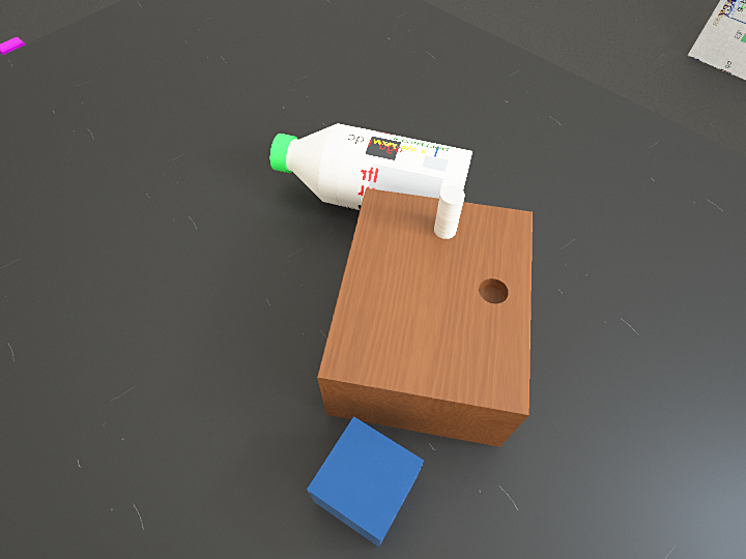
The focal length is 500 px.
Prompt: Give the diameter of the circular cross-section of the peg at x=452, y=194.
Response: 0.6 in

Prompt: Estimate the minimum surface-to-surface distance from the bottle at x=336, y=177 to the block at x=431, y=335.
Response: 0.4 in

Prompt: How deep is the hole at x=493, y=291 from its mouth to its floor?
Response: 0.4 in

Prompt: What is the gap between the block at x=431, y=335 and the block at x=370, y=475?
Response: 0.4 in

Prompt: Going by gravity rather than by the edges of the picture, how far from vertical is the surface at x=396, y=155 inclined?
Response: 76°

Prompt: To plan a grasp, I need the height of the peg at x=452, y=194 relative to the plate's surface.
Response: 1.3 in

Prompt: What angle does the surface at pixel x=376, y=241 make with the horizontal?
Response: 0°

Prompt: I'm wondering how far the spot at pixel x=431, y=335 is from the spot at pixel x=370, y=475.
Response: 3.2 in

